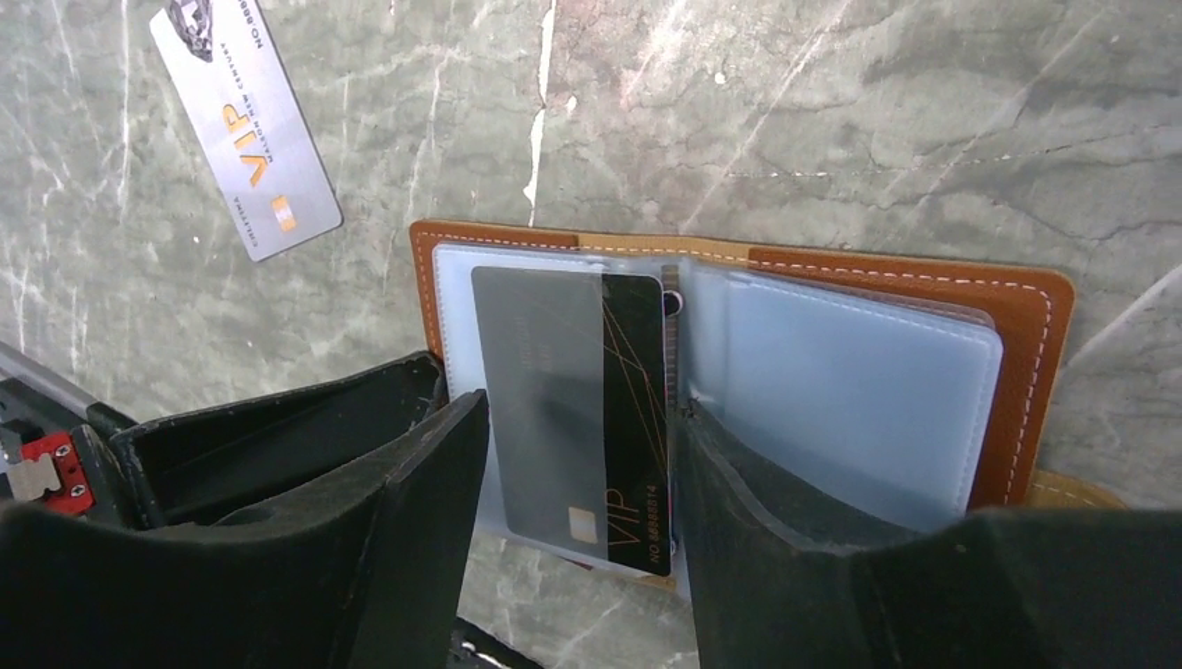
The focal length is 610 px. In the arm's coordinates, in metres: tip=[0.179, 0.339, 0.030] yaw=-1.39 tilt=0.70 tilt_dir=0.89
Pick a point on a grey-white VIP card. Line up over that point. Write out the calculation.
Grey-white VIP card: at (211, 35)
Where the gripper would land: (593, 395)
Error right in the image ≈ -0.144 m
Error up in the image ≈ 0.091 m
Image right, in the arm's axes = (cos(yaw), sin(yaw)) = (cos(-1.39), sin(-1.39)) = (0.180, -0.984)
Image up, in the arm's axes = (-sin(yaw), cos(yaw)) = (0.984, 0.180)
Move = error right × image right + error up × image up = -0.144 × (0.180, -0.984) + 0.091 × (0.984, 0.180) = (0.064, 0.158) m
New position = tip + move = (0.179, 0.339) + (0.064, 0.158) = (0.243, 0.497) m
Length of the move = √(0.064² + 0.158²) = 0.170 m
Lined up to begin with (within 0.02 m)? 0.170 ≥ 0.02, so no
